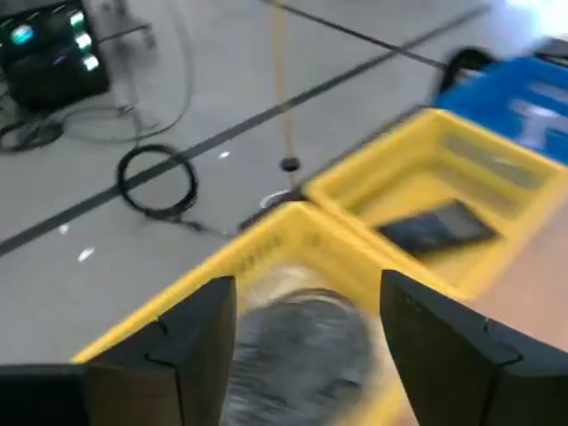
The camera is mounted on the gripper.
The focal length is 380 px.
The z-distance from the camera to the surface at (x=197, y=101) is 200 centimeters.
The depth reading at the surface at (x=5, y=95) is 205 centimeters.
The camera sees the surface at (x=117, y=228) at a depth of 137 centimeters.
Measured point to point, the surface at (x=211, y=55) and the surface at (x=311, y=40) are 66 centimeters apart.
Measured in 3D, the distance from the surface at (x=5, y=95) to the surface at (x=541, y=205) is 257 centimeters.
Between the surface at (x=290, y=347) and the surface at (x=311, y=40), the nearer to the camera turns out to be the surface at (x=290, y=347).
